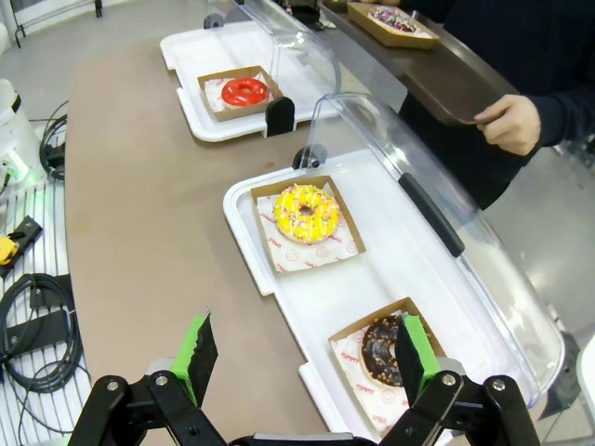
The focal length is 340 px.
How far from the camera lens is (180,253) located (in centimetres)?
45.5

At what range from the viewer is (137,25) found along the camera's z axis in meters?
2.497

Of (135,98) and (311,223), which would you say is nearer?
(311,223)

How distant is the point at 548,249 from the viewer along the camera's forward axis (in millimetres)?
1735

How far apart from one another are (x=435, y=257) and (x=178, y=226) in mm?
396

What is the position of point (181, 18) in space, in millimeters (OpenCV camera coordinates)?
(-1099, -2016, 2615)

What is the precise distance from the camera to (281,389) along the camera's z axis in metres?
0.374

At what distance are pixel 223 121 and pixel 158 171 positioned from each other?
15.2 cm

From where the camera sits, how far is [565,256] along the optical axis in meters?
1.724

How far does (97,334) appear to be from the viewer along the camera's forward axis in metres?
0.376

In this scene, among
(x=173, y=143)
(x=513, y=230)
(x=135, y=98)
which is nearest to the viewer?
(x=173, y=143)

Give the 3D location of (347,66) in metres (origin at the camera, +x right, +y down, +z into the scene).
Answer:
(0.392, -1.297, 2.425)

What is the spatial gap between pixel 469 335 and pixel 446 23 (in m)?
0.570

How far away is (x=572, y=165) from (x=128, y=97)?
3380 mm

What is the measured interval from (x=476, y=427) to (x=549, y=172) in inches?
115.98

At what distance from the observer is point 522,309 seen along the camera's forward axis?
0.916ft

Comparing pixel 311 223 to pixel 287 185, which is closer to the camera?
pixel 311 223

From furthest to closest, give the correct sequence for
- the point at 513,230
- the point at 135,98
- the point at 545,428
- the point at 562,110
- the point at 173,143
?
the point at 513,230 → the point at 545,428 → the point at 135,98 → the point at 173,143 → the point at 562,110

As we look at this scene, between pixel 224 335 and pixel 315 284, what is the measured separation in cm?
13.8

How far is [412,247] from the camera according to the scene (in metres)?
0.499

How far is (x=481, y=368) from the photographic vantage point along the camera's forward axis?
1.324 ft

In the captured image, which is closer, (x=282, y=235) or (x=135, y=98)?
(x=282, y=235)

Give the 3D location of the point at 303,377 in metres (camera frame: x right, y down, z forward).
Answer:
(0.007, 0.170, 0.363)
